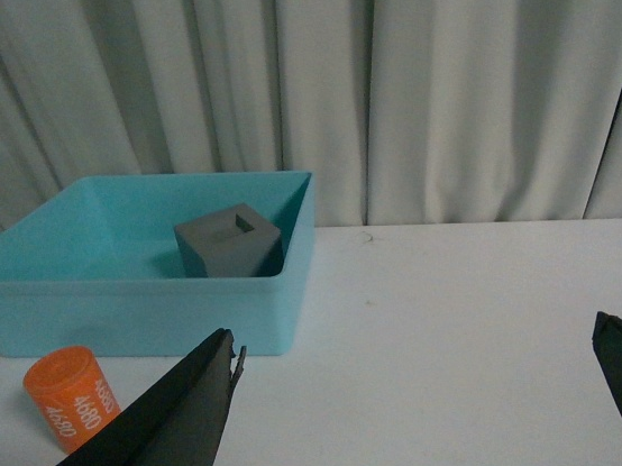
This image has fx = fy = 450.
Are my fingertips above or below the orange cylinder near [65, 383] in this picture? above
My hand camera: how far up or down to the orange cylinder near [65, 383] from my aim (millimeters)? down 190 mm
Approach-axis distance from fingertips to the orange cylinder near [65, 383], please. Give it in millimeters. 149 mm
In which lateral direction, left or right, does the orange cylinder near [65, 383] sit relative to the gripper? left
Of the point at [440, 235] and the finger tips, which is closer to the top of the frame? the point at [440, 235]
